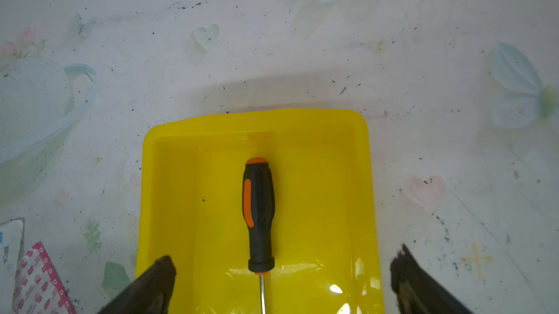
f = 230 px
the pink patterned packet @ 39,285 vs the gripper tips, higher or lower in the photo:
lower
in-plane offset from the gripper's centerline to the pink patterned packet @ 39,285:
27.9 centimetres left / 17.2 centimetres down
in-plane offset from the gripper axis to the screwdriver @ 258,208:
2.1 centimetres left / 5.9 centimetres down
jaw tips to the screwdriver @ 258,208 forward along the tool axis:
9.4 centimetres
